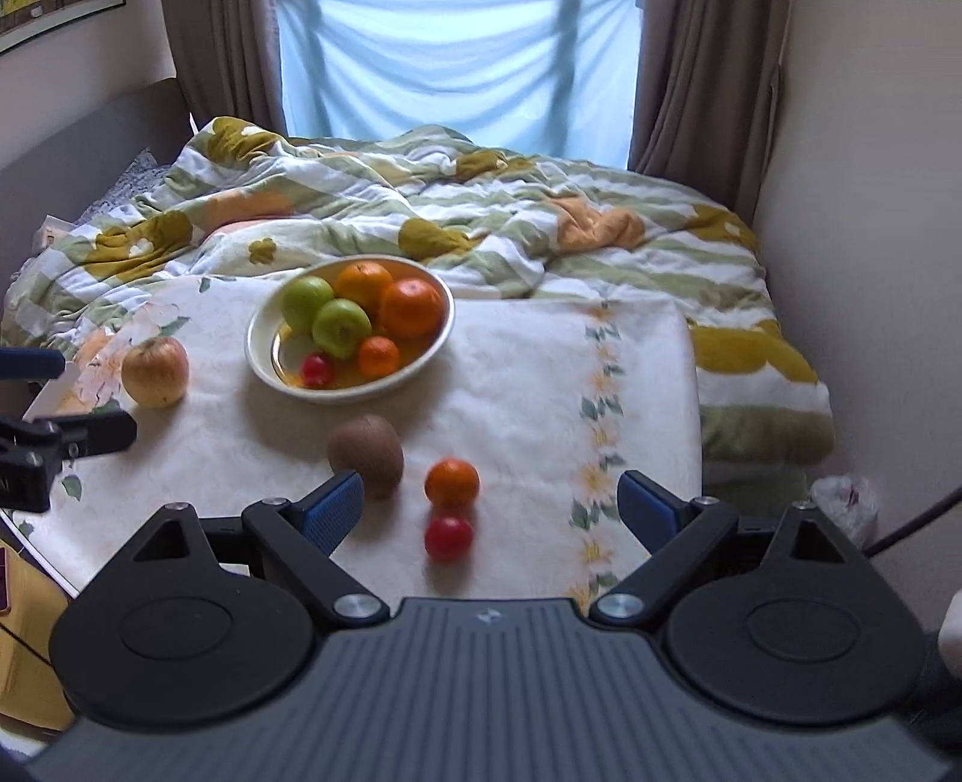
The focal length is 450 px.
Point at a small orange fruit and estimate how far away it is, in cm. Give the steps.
Position in the image: (379, 357)
Opposite edges: (356, 357), (399, 357)
Apparent size = 399 - 356 = 43 px
Real size ≈ 3.6 cm
Distance from the camera = focal length * real size / apparent size = 450 * 3.6 / 43 = 37.7 cm
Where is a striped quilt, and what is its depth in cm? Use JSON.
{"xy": [248, 202], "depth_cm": 91.7}
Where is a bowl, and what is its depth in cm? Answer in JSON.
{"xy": [262, 346], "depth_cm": 38.7}
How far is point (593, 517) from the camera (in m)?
0.300
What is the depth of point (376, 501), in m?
0.305
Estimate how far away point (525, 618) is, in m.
0.055
